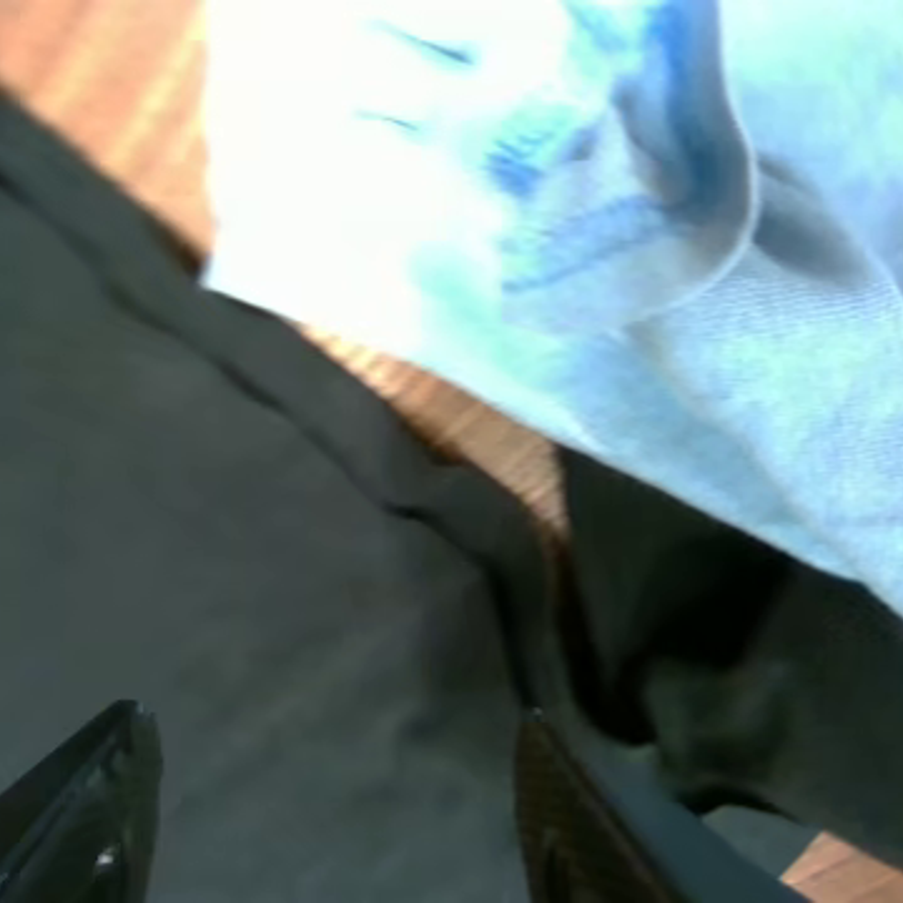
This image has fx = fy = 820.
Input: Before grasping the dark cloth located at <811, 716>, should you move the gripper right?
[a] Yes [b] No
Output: a
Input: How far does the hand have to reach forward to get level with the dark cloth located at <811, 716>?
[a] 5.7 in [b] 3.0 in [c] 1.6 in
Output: c
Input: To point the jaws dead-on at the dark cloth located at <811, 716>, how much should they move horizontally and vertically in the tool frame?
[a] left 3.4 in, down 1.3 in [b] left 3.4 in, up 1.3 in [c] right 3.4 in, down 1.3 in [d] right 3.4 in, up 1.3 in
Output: c
